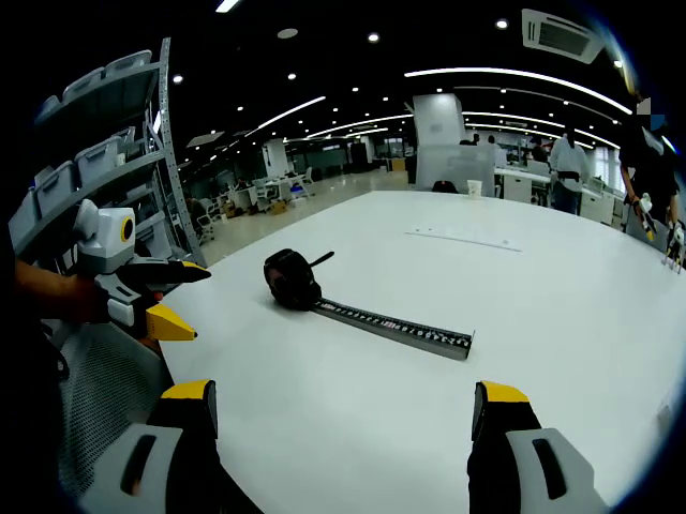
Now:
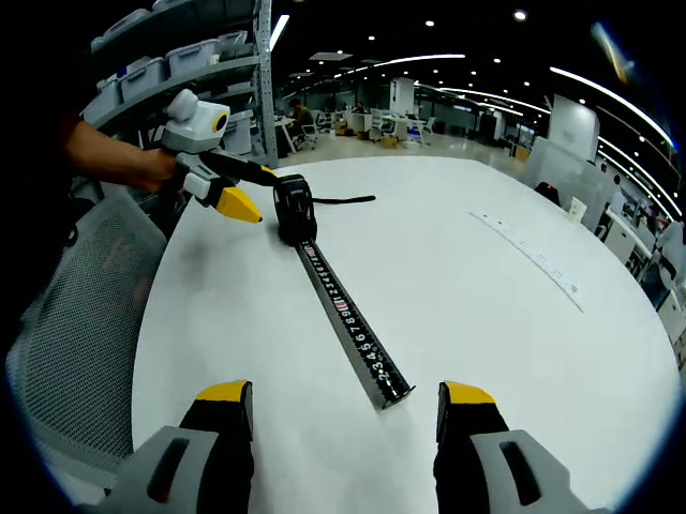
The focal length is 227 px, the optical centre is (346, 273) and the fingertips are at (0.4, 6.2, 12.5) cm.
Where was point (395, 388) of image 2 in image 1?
[464, 342]
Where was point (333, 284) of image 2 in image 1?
[370, 316]
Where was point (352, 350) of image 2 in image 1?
[422, 343]
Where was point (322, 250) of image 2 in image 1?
[335, 301]
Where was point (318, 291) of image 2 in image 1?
[365, 328]
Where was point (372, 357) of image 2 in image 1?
[436, 337]
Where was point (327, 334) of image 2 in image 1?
[396, 348]
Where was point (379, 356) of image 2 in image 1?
[440, 334]
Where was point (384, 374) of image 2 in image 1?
[451, 340]
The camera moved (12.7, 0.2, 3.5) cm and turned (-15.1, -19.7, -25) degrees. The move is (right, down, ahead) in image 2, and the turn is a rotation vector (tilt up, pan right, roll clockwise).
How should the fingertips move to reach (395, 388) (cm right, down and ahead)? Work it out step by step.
In image 1: (464, 342)
Lens distortion: too large to triangulate
Estimated depth ≈ 14.8 cm
Right of the camera ≈ 3.6 cm
Down from the camera ≈ 8.4 cm
Offset = (right, down, depth) - fingertips = (3.6, 8.4, 14.8) - (0.4, 6.2, 12.5) = (3.2, 2.2, 2.3) cm
Is that point where the fingertips would close? no
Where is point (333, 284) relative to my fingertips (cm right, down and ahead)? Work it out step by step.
In image 1: (370, 316)
Lens distortion: small
Corrected for the turn = (370, 316) rotated by (15.1, 19.7, 25) degrees = (442, 282)
Parallax in x = 442 - 333 = 109 px
Pixels from centre = 442 - 346 = 96 px
Depth = (focal length * move right - pixels from centre * move ahead) / parallax = (227 * 12.7 - 96 * 3.5) / 109 = (2882.9 - 336) / 109 = 2546.9 / 109 = 23.4 cm
Right of the camera = (x - centre x) * depth / focal length = (333 - 346) * 23.4 / 227 = -1.3 cm
Down from the camera = (y - centre y) * depth / focal length = (284 - 273) * 23.4 / 227 = 1.1 cm
Offset = (right, down, depth) - fingertips = (-1.3, 1.1, 23.4) - (0.4, 6.2, 12.5) = (-1.7, -5.1, 10.9) cm
Is that point where the fingertips would close? no
